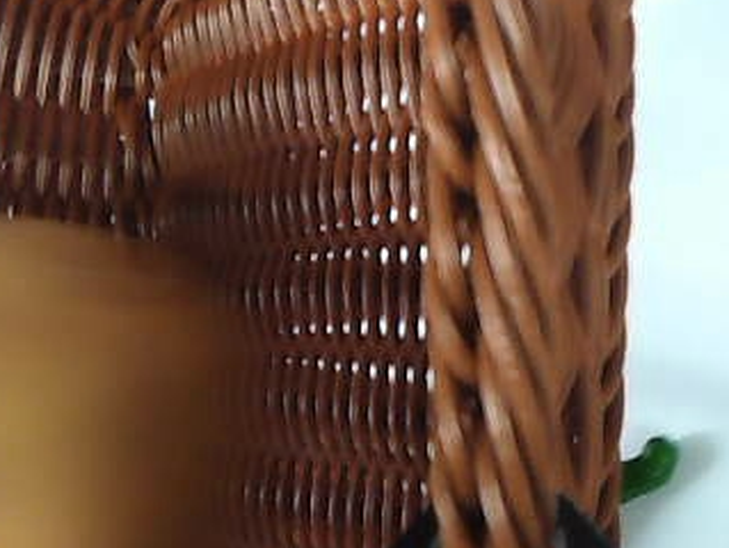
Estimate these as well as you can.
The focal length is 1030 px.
1. Estimate the distance between the camera and the spot at (x=101, y=231).
25.0 centimeters.
2. Estimate the distance between the camera and the spot at (x=190, y=318).
22.9 centimeters.
3. Estimate the distance between the camera and the spot at (x=7, y=334).
20.1 centimeters.
4. Estimate the distance between the camera and the spot at (x=5, y=115).
25.9 centimeters.
5. Estimate the distance between the camera and the spot at (x=366, y=368).
21.6 centimeters.
6. Estimate the distance between the camera and the spot at (x=650, y=277).
32.2 centimeters.
